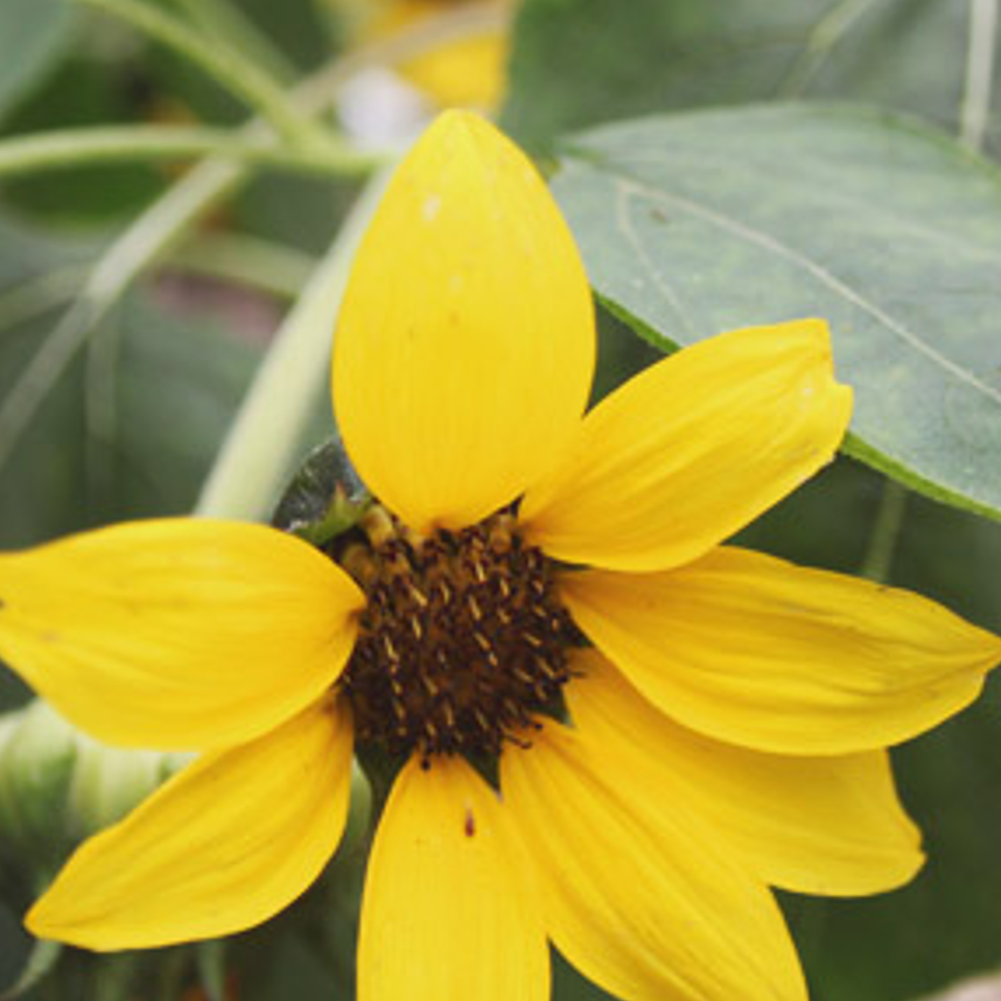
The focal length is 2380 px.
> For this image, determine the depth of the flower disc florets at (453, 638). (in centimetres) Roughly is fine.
~18 cm
